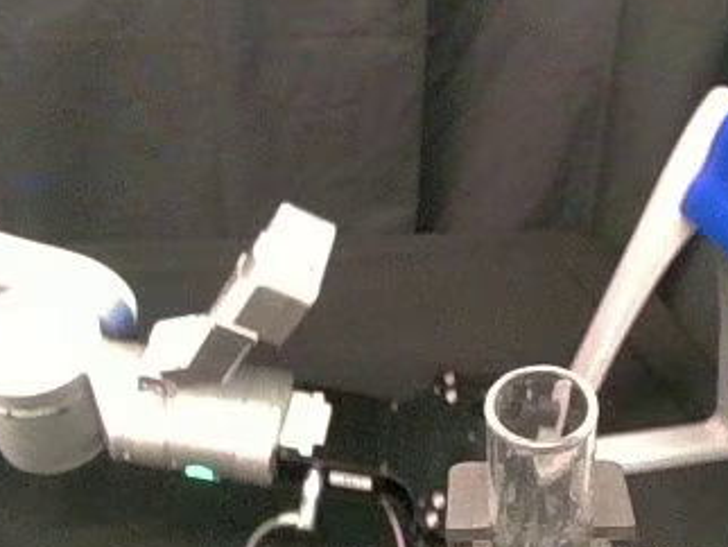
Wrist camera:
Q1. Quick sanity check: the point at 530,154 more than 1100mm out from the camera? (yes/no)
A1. no

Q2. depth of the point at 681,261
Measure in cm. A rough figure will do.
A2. 97cm

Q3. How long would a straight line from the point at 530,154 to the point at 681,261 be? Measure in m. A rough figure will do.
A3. 0.23m

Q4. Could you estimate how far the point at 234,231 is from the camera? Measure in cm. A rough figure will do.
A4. 89cm

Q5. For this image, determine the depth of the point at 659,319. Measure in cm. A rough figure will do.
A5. 79cm

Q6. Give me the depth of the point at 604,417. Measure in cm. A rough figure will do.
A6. 67cm

